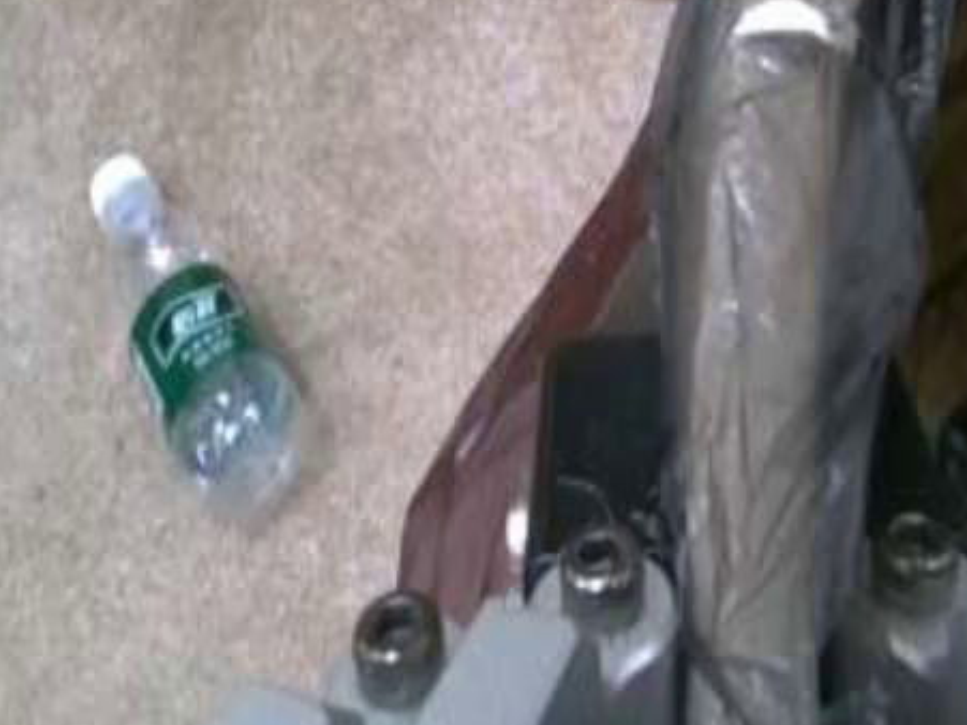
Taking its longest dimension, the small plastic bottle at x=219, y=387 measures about 19.4 centimeters.
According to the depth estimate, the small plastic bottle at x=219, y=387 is 52.5 centimeters from the camera.
